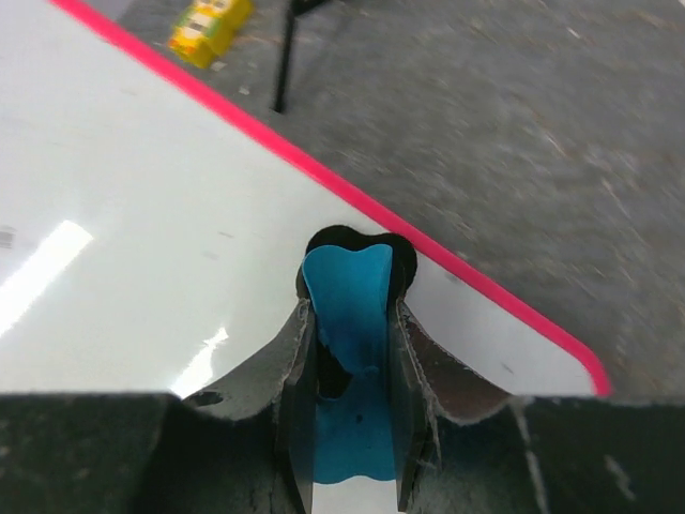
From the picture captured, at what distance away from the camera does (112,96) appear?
5.54 inches

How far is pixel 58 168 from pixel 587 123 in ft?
0.780

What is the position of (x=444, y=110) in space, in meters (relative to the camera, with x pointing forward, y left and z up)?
(0.277, -0.062, 0.088)

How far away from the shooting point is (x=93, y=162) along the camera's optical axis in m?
0.141

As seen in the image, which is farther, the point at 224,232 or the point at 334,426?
the point at 224,232

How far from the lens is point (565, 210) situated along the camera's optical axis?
0.746 ft

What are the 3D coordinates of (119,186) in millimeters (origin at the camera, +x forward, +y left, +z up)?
(143, 68, 21)

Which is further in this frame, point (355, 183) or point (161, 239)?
point (355, 183)

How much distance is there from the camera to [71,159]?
14.0 centimetres

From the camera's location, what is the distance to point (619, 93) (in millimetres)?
235

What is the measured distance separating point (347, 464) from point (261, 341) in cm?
4.8

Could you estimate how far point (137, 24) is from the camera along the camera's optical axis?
18.28 inches

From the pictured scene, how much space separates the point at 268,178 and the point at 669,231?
182 millimetres

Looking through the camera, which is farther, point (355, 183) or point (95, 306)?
point (355, 183)

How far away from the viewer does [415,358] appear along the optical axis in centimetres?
9.6

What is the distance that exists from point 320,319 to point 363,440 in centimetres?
3.5

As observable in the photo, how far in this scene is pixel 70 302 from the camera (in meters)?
0.143
